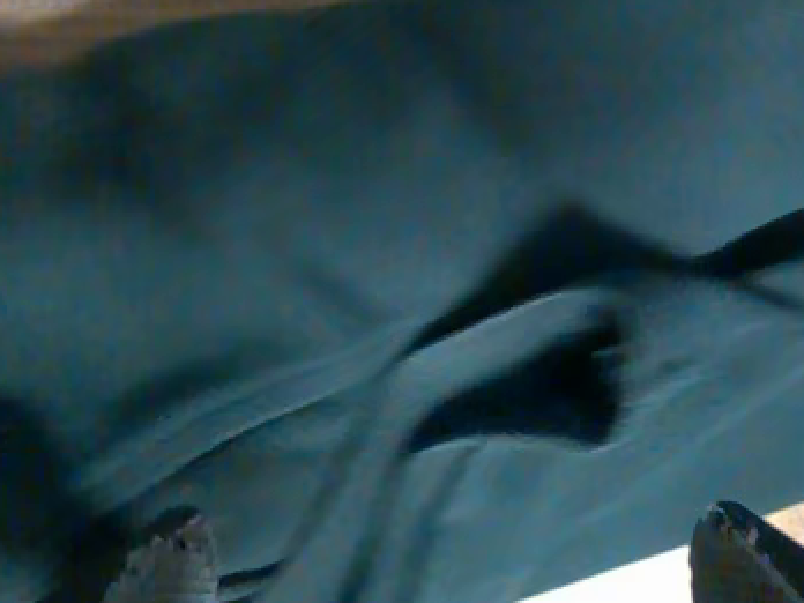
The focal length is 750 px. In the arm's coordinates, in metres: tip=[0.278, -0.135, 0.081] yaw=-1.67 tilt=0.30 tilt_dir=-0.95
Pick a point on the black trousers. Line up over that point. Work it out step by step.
Black trousers: at (474, 301)
Going straight down, the gripper lands at: (370, 334)
Offset right in the picture ≈ 0.025 m
Offset up in the picture ≈ 0.005 m
Picture right, in the arm's axes = (cos(yaw), sin(yaw)) = (cos(-1.67), sin(-1.67)) = (-0.099, -0.995)
Picture up, in the arm's axes = (-sin(yaw), cos(yaw)) = (0.995, -0.099)
Move = offset right × picture right + offset up × picture up = 0.025 × (-0.099, -0.995) + 0.005 × (0.995, -0.099) = (0.003, -0.025) m
Target = tip + move = (0.278, -0.135) + (0.003, -0.025) = (0.281, -0.160) m
Length of the move = √(0.003² + (-0.025)²) = 0.025 m
Lined up already (within 0.02 m)? 0.025 ≥ 0.02, so no
